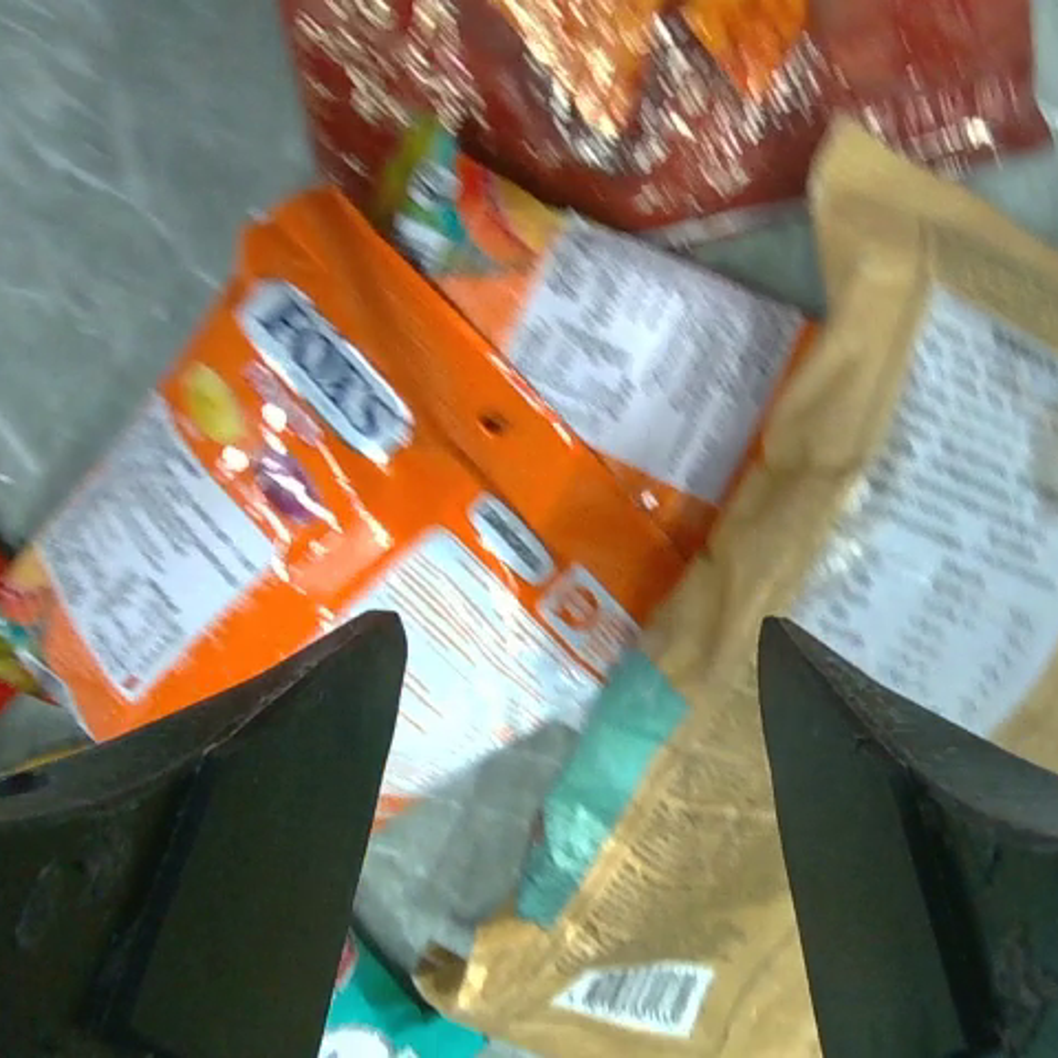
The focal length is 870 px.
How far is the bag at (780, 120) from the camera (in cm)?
20.9
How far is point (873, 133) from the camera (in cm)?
19.9
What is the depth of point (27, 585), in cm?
21.9
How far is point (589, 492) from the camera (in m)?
0.200
